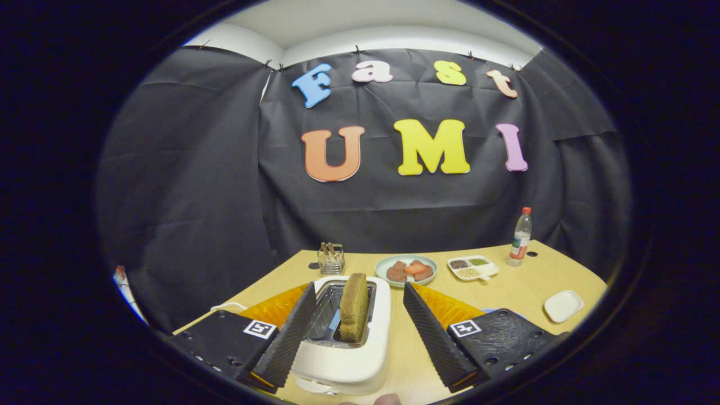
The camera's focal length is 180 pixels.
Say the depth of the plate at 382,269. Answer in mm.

The camera is separated from the plate at 382,269 by 583 millimetres.

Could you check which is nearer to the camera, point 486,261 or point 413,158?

The nearer to the camera, of point 486,261 and point 413,158, is point 486,261.

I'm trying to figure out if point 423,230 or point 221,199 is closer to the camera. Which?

Comparing point 423,230 with point 221,199, the nearer to the camera is point 221,199.

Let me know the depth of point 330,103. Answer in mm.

In camera coordinates, point 330,103 has a depth of 815 millimetres.

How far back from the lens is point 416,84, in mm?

Along the camera's viewing axis, point 416,84 is 738 millimetres out.

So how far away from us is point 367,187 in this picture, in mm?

In this image, the depth of point 367,187 is roughly 850 millimetres.

